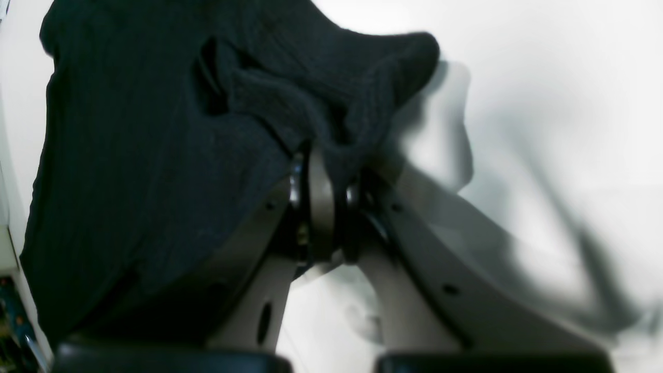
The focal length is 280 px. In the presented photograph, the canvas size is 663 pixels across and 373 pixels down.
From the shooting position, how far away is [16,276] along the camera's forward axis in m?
0.534

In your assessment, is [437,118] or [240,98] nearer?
[437,118]

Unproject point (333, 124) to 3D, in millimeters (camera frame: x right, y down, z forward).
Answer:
(1, -26, 120)

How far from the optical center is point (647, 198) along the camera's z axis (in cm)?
9.0

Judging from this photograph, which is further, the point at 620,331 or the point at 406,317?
the point at 620,331

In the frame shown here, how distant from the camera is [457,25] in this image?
4.47 inches

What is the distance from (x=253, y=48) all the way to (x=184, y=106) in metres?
0.071

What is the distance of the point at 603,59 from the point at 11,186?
2.609ft

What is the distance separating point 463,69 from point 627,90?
52 millimetres

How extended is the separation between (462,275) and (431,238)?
1.3 cm

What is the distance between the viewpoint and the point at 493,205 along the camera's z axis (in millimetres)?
114

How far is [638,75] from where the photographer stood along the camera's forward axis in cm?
8.8

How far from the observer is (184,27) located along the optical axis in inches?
7.50

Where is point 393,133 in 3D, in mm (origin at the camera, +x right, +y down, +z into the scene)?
(29, -25, 132)

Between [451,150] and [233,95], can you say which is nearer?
[451,150]

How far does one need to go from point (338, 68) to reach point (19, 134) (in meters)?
0.599

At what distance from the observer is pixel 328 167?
9.8cm

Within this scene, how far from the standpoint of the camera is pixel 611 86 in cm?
9.2

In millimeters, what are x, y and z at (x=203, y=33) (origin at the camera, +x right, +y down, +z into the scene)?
(-82, -97, 180)

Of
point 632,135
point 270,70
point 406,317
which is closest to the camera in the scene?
point 406,317

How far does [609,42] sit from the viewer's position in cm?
9.1

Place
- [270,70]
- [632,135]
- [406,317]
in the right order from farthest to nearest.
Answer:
[270,70] > [632,135] > [406,317]

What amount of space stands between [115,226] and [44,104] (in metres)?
0.241
